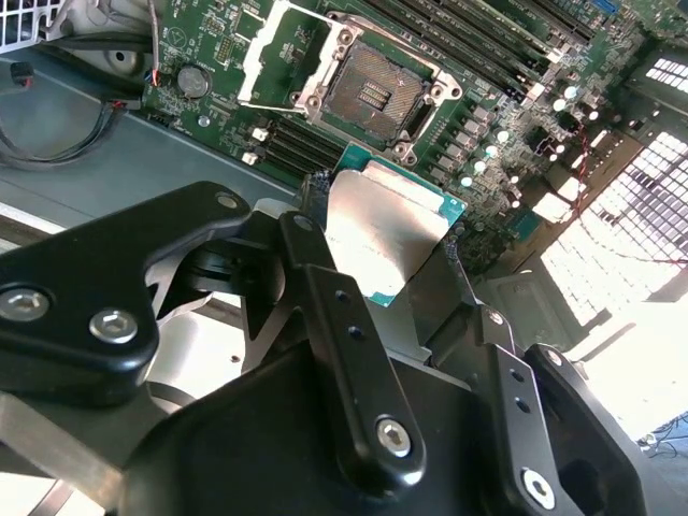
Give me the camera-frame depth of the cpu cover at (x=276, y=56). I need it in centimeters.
28.0 cm

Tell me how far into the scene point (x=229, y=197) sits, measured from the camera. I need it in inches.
4.2 in

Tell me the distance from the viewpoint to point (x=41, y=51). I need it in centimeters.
30.6 cm

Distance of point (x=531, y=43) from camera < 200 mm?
Nope

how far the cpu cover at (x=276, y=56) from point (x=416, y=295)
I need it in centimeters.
20.6 cm

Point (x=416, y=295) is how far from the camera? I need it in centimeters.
15.3 cm

